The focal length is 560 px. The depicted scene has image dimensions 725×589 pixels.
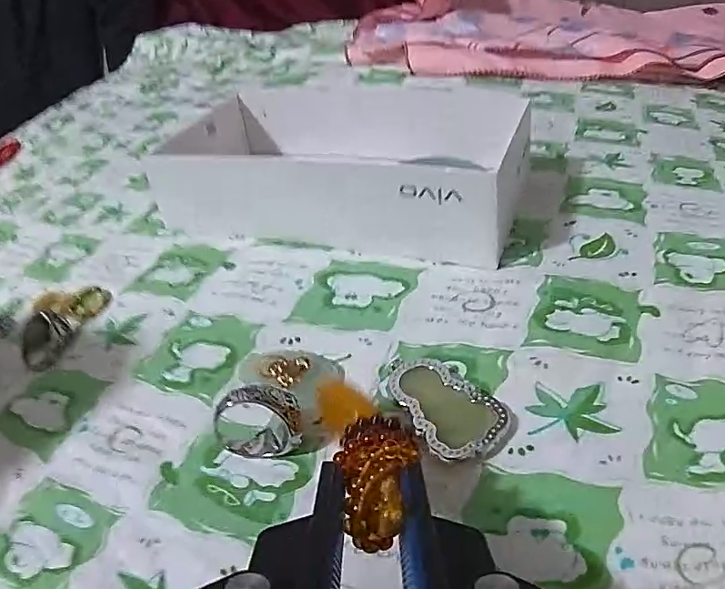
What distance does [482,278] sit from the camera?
0.758ft

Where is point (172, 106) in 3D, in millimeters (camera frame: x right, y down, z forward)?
(-183, -184, 499)

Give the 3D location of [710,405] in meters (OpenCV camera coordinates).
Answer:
(0.117, 0.035, 0.159)

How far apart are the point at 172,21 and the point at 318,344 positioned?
77.1 centimetres

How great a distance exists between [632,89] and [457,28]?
0.205 m

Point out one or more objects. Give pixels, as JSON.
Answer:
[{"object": "amber bead bracelet", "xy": [376, 490]}, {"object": "silver ring", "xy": [257, 423]}]

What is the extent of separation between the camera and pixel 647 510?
136 mm

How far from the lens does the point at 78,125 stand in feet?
1.760

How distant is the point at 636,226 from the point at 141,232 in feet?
0.872

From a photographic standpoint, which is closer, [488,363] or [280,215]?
[488,363]

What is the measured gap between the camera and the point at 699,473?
14.0 cm

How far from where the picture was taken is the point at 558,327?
0.198 meters

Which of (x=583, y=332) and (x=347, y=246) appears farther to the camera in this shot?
(x=347, y=246)

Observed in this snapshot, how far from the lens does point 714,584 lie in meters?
0.112

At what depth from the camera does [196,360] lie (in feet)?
0.697

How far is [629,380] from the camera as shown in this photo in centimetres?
17.4

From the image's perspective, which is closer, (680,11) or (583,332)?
(583,332)

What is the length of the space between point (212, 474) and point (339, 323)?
0.260 feet
